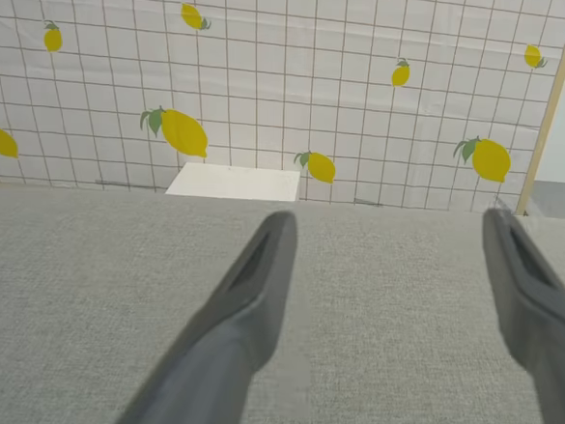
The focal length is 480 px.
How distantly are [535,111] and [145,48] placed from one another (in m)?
0.719

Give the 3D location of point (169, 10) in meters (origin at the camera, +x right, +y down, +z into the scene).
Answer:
(-0.185, -0.338, 0.813)

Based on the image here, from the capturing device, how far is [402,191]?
3.089 ft

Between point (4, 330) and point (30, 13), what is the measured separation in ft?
2.424

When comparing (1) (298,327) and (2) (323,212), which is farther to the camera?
(2) (323,212)

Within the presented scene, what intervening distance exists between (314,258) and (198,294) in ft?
0.270

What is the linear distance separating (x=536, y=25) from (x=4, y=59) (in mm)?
937

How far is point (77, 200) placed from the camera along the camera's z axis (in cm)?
42.4

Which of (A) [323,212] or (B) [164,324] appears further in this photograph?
(A) [323,212]

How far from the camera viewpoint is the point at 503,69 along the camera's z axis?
0.789 meters

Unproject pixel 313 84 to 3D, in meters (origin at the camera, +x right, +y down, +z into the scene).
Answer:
(0.057, -0.233, 0.850)

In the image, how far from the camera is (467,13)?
0.750m

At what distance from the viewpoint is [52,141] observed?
97.7 cm

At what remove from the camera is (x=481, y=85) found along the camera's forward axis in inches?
31.85

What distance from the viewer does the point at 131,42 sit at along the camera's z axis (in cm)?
85.0

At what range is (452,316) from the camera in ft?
0.922

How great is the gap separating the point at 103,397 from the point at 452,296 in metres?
0.205

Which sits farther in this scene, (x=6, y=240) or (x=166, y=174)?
(x=166, y=174)

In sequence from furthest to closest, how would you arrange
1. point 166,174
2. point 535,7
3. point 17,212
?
point 166,174, point 535,7, point 17,212

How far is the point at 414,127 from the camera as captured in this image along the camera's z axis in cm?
86.7

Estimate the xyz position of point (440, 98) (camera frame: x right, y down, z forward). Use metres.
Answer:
(0.293, -0.214, 0.830)

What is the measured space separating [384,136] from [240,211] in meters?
0.547

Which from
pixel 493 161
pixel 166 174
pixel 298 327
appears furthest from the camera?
pixel 166 174
